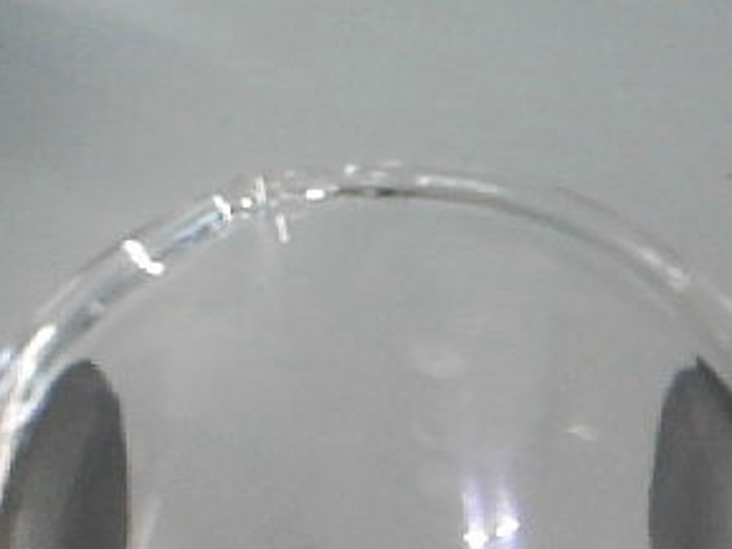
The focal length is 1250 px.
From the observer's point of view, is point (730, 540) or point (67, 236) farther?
point (67, 236)

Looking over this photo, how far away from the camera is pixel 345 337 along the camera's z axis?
17.0 centimetres

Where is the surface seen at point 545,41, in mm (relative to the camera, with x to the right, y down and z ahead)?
(331, -429, 2270)

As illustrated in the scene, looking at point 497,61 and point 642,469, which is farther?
point 497,61

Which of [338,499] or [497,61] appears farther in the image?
[497,61]

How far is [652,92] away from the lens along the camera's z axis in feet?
7.177

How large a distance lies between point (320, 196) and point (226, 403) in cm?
3.1

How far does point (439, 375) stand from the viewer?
0.176 metres

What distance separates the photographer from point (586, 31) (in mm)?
2321

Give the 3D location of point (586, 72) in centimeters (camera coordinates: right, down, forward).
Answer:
(39.5, -36.3, 221.2)

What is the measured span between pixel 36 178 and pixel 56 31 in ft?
1.336

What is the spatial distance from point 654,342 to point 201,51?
204.8cm

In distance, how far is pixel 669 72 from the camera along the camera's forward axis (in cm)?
224.7

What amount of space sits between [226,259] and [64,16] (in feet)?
6.929

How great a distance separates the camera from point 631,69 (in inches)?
88.08

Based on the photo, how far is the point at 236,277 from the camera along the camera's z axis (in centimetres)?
15.3

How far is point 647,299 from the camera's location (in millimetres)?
128

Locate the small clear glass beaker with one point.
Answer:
(383, 449)
